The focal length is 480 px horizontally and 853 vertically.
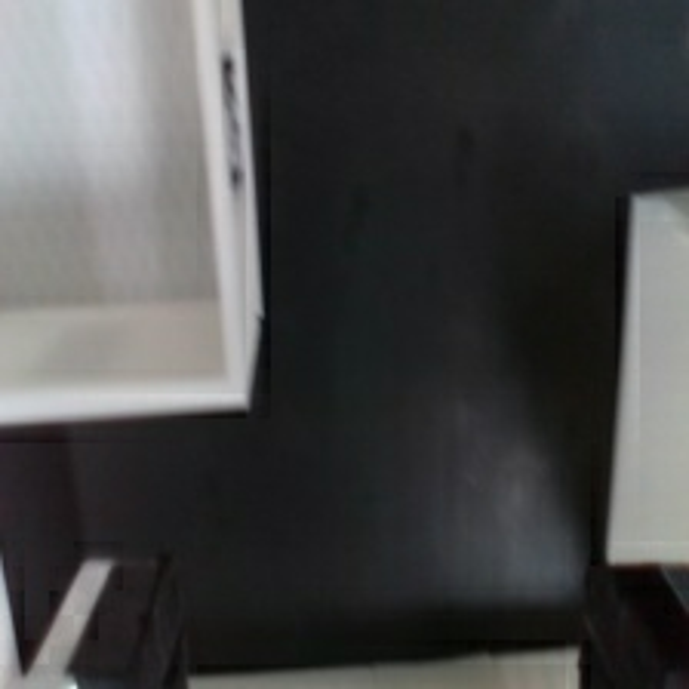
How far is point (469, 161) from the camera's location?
0.564 ft

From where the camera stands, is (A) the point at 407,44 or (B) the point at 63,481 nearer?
(A) the point at 407,44

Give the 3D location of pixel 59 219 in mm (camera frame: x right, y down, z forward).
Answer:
(-99, -23, 167)

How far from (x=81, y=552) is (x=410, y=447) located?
5.28 inches

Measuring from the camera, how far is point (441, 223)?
17.6cm

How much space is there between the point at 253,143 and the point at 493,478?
0.12 m

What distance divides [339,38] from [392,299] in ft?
0.18

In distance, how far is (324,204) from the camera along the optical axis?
0.17 m

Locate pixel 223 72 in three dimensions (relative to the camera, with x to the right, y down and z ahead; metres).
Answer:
(-0.033, -0.039, 0.126)

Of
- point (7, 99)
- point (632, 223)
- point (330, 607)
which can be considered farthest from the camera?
point (330, 607)

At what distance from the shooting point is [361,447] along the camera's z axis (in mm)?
193

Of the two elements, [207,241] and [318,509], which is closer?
[207,241]

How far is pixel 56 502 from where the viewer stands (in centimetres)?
19.0

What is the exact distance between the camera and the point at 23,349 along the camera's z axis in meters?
0.15

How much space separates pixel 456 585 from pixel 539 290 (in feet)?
0.26

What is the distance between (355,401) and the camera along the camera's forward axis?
0.619ft

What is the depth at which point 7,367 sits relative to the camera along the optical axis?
0.473 feet

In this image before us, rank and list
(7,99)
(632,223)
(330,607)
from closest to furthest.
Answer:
(7,99)
(632,223)
(330,607)

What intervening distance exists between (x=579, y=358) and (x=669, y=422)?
0.143ft

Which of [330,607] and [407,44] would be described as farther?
[330,607]

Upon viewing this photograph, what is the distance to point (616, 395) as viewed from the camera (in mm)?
194

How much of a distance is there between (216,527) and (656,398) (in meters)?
0.18

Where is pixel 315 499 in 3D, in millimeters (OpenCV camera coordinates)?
(-14, 37, 197)
